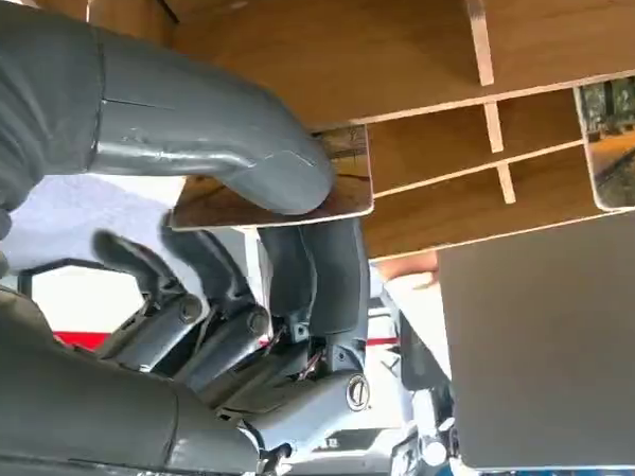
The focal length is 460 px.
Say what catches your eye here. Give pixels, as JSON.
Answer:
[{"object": "card", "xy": [349, 192]}]

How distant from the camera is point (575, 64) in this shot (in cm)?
12.0

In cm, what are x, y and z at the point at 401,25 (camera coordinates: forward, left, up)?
(14.2, -2.6, 6.5)

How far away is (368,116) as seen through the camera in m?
0.132

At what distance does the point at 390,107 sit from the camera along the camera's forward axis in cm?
13.1

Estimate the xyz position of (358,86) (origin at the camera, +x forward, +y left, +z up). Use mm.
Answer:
(137, -12, 45)

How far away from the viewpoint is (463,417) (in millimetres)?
265

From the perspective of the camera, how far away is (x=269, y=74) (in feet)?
0.493

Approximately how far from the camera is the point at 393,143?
161 millimetres

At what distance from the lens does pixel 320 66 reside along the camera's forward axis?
145mm

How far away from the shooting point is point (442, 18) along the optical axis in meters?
0.139
